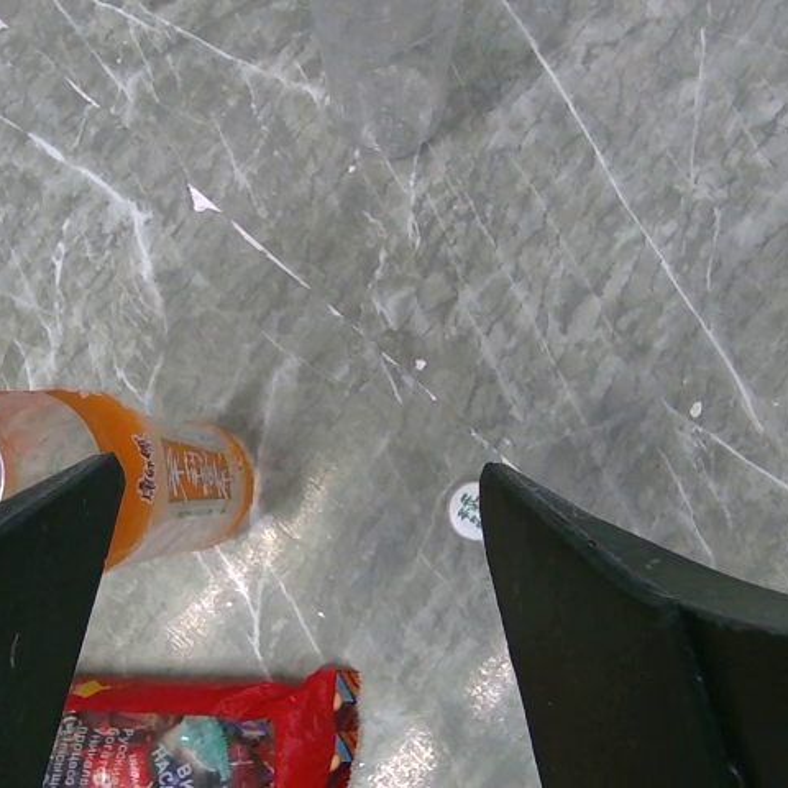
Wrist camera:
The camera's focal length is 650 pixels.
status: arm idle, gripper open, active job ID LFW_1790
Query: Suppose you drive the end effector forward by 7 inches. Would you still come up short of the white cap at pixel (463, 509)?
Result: Nope
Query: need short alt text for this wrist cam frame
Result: Gripper over a grey marbled surface with assorted items
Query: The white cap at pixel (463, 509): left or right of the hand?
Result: Going by the photo, right.
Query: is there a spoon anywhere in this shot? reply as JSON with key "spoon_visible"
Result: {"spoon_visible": false}
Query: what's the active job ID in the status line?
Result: The active job ID is LFW_1790.
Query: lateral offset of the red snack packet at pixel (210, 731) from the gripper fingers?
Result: Approximately 2 inches to the left.
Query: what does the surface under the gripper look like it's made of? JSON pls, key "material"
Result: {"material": "marble or marble-look stone"}
